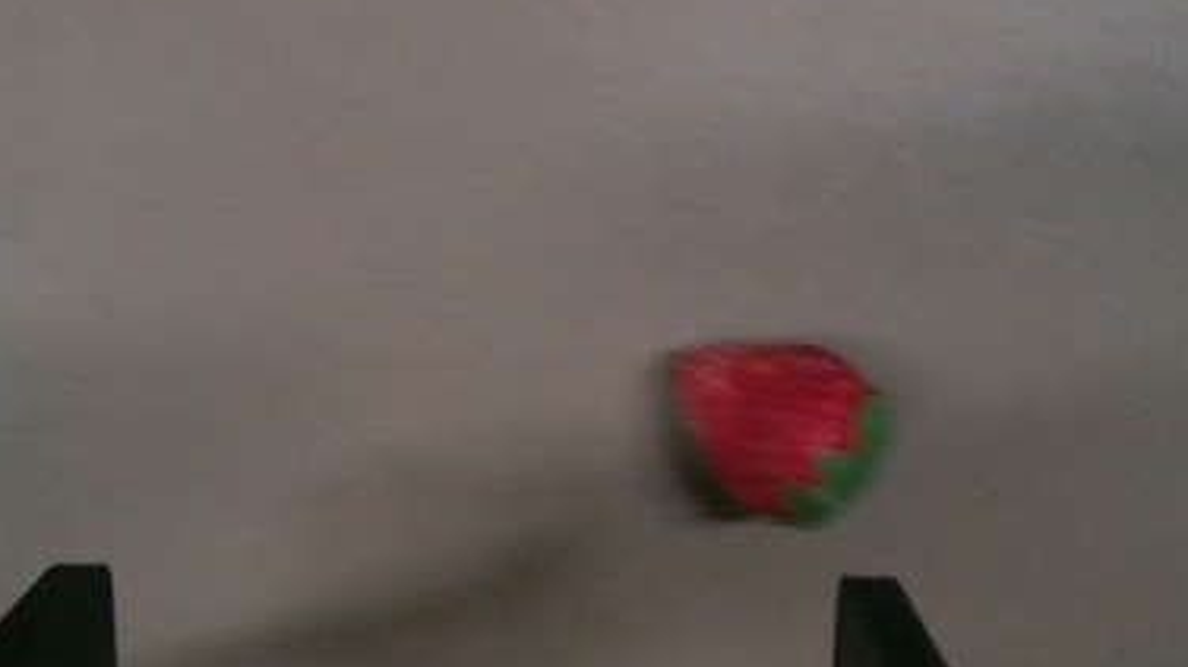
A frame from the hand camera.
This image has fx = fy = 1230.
**Question:** If the camera pans left, will the strawberry at column 785, row 422 drift toward the middle of the frame?
**Answer:** no

**Question:** Which half of the photo could be discarded by mistake without losing the strawberry at column 785, row 422, left or right?
**Answer:** left

